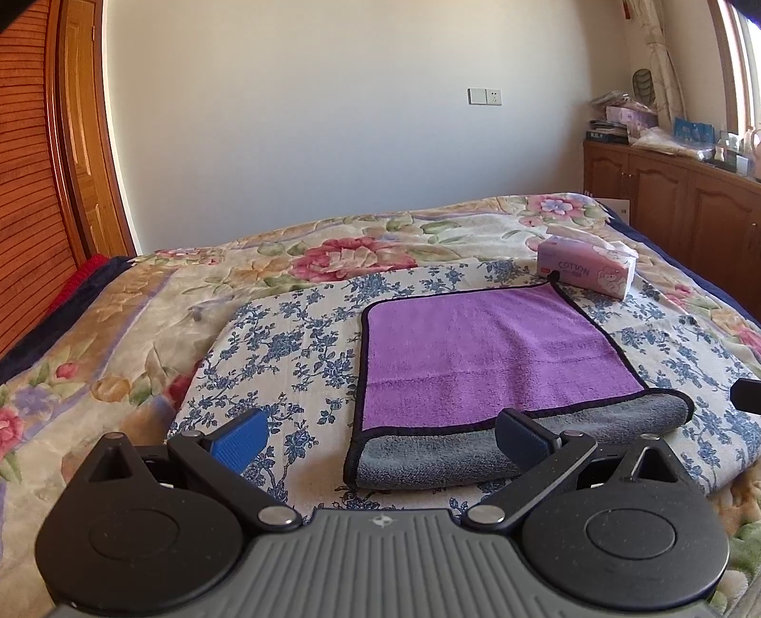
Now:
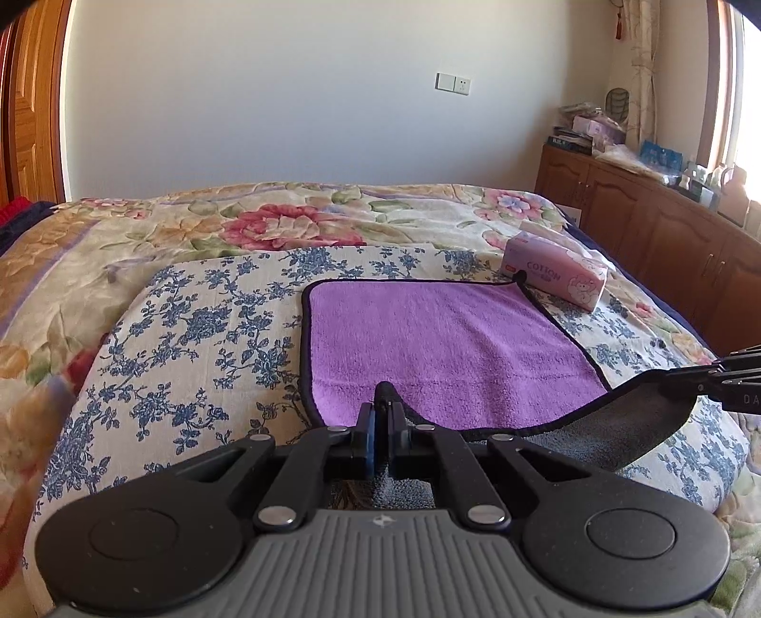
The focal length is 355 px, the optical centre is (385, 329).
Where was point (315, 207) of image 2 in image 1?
[372, 237]
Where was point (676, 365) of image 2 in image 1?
[706, 339]
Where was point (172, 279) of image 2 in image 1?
[252, 313]
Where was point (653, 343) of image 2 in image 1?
[682, 321]
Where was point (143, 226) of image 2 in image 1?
[218, 271]
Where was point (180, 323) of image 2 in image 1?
[262, 346]
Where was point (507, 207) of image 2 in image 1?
[550, 211]
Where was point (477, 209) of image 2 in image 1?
[521, 218]
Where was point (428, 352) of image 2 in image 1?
[464, 350]
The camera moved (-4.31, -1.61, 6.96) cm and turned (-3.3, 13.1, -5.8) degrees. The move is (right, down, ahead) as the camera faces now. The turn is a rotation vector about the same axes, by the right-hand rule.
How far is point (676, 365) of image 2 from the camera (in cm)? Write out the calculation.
Match in image 1: (706, 339)
Lens distortion: too large to triangulate
Depth ≈ 35.4 cm
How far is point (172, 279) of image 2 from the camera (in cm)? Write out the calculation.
Match in image 1: (252, 313)
Lens distortion: too large to triangulate
Depth ≈ 39.9 cm
